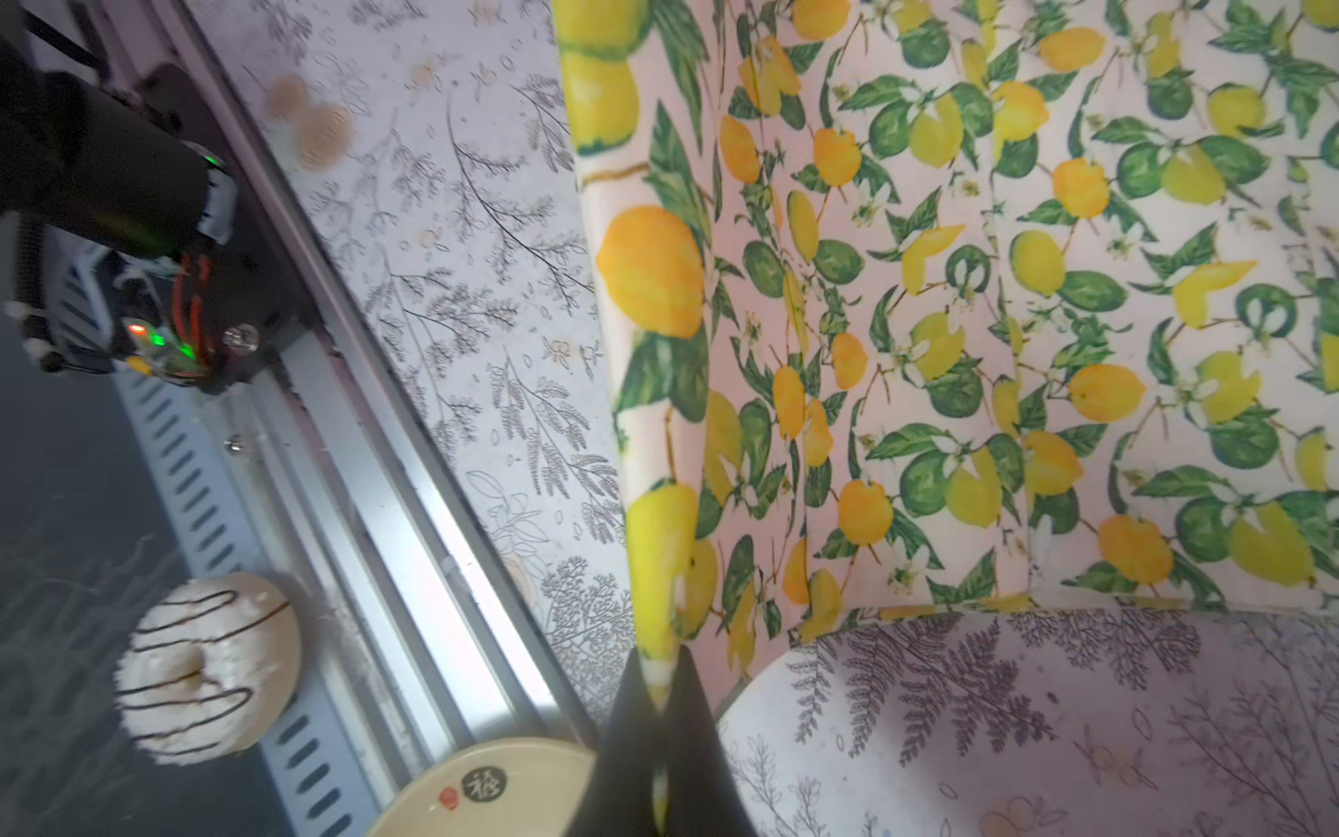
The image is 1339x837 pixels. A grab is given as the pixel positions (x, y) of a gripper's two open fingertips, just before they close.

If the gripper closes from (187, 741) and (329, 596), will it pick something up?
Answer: Yes

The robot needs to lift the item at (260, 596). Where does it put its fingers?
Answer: [[241, 548], [261, 768]]

